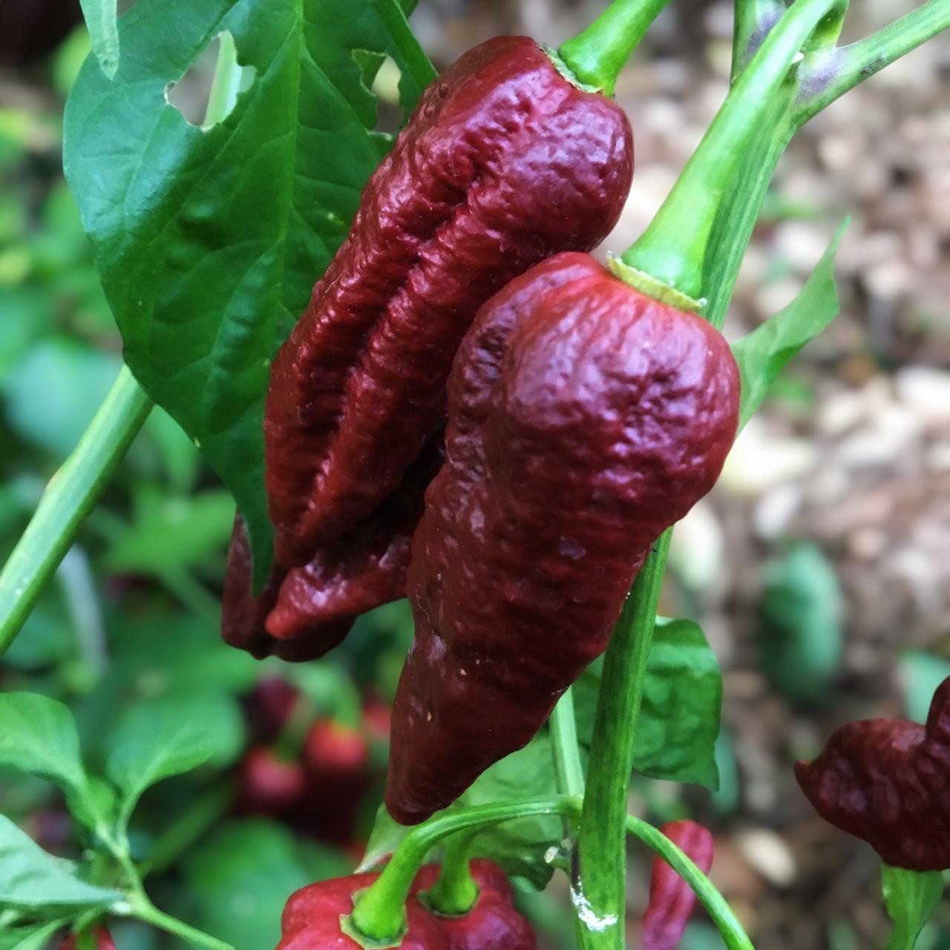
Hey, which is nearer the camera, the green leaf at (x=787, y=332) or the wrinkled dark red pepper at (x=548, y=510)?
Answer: The wrinkled dark red pepper.
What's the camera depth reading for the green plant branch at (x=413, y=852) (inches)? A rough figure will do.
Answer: Around 8 inches.
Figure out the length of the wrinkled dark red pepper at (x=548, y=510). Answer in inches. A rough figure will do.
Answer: Around 2 inches.
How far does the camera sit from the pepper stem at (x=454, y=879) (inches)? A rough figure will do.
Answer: Around 9 inches.
